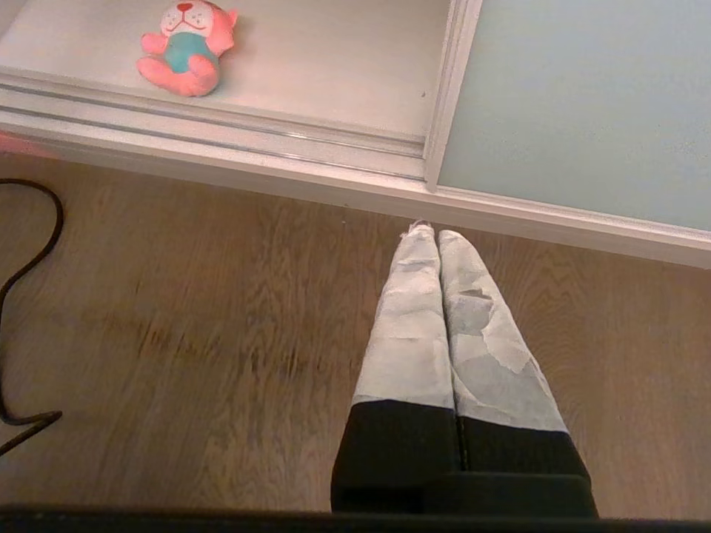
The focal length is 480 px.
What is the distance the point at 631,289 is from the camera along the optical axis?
2.535 ft

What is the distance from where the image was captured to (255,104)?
2.652ft

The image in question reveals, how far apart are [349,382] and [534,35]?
0.511m

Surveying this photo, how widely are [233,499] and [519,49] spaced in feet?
2.145

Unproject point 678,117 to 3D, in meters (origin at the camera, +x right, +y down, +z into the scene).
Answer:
(0.372, -0.172, 0.518)

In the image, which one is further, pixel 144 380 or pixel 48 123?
pixel 48 123

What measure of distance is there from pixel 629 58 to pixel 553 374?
45.9cm

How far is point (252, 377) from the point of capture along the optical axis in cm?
71.9

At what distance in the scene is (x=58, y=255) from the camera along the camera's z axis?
31.26 inches

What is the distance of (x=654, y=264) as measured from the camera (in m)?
0.789

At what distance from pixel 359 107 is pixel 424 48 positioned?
18.0 cm

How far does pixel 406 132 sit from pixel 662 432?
0.616 metres

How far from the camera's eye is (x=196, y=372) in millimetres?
722

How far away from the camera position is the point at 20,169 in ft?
2.813

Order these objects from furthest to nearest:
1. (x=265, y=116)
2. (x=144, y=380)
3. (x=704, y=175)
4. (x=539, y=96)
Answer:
(x=265, y=116)
(x=144, y=380)
(x=704, y=175)
(x=539, y=96)

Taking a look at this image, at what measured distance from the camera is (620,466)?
66.5cm

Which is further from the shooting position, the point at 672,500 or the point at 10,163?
the point at 10,163

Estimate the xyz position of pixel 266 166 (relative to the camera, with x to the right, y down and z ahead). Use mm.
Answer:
(-141, -160, 776)

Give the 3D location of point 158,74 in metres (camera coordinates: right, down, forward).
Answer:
(-0.300, -0.294, 0.751)

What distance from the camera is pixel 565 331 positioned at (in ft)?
2.444

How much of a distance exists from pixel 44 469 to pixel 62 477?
27mm

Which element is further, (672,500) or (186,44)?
(186,44)

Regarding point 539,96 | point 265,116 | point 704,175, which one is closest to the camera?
point 539,96
